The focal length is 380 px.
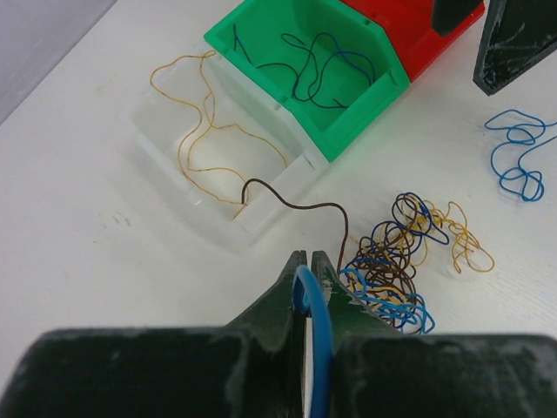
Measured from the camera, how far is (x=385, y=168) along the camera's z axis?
15.22 inches

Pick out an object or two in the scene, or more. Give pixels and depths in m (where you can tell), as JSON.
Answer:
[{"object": "brown strand", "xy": [287, 204]}, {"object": "loose blue cable", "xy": [519, 152]}, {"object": "green bin", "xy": [349, 139], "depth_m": 0.374}, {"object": "clear tray", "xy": [202, 131]}]

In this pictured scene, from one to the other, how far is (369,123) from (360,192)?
0.232 ft

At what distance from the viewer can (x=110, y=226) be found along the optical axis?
44.6 cm

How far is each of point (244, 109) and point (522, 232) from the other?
0.321m

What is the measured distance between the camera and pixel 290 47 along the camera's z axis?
456 mm

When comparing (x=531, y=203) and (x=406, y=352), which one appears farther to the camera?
(x=531, y=203)

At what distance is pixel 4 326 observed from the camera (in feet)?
1.442

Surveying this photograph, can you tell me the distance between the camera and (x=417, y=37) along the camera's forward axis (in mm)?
422

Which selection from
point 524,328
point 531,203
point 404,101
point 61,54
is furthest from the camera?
point 61,54

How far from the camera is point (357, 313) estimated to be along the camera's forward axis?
0.272 feet

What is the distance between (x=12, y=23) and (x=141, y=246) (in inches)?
13.48

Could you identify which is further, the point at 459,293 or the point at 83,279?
the point at 83,279

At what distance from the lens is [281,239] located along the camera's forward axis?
0.391 m

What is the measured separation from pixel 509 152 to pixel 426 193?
0.308 feet

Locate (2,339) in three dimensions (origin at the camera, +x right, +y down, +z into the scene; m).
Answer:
(-0.298, 0.141, 0.435)

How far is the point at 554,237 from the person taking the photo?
12.81 inches

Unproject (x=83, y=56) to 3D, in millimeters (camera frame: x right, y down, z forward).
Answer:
(-268, -211, 544)
